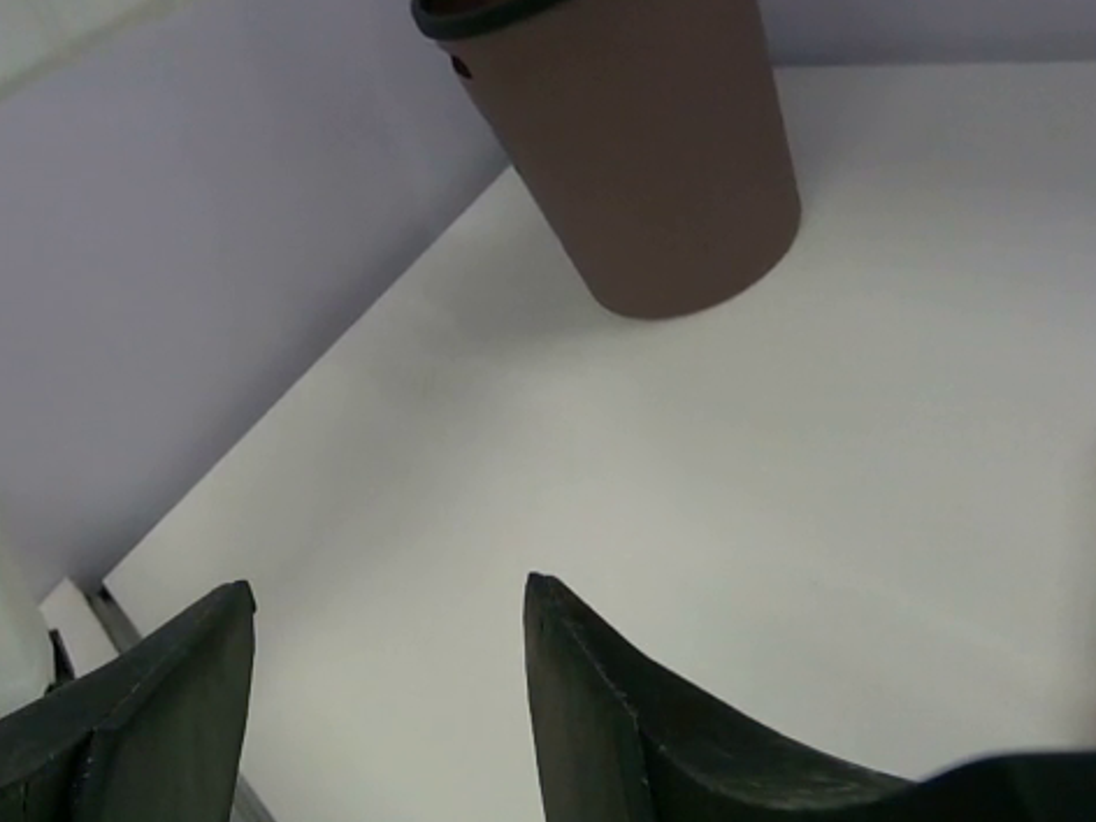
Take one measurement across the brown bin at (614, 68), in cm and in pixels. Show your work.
Physical size ≈ 16.3 cm
Edges: (499, 138), (772, 80)
Apparent size = √((772 − 499)² + (138 − 80)²) = 279 px
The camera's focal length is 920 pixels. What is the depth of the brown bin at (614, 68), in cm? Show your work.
Depth = focal length × physical size ÷ apparent size = 920 × 16.3 ÷ 279 = 53.7 cm
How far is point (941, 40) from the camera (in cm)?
66.0
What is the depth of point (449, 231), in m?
0.870
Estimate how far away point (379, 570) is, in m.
0.620
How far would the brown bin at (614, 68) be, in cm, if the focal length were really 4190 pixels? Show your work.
Depth = focal length × physical size ÷ apparent size = 4190 × 16.3 ÷ 279 = 244.8 cm
